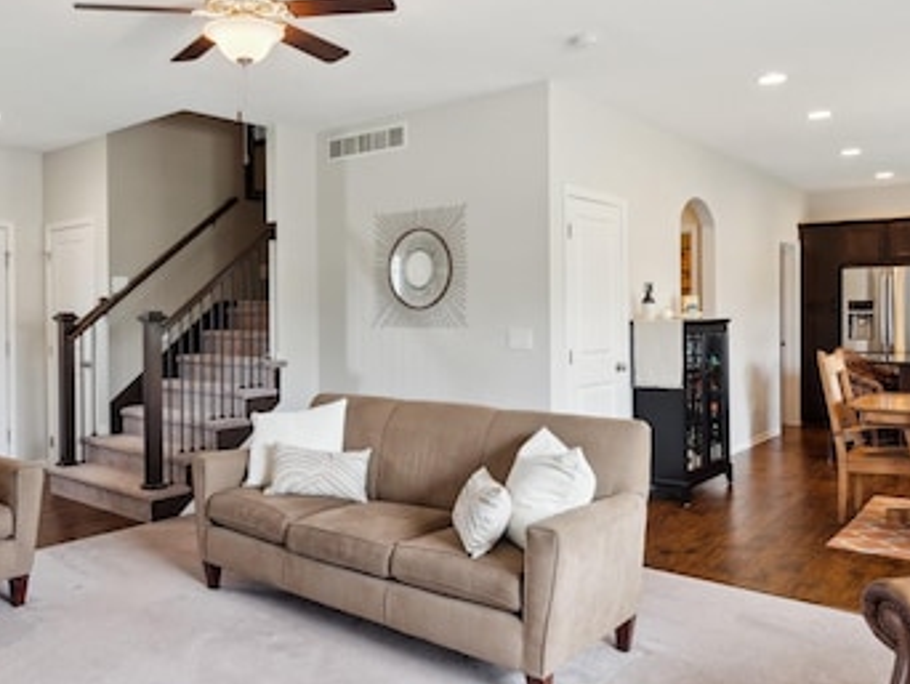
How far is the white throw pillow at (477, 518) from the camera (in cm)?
285.9
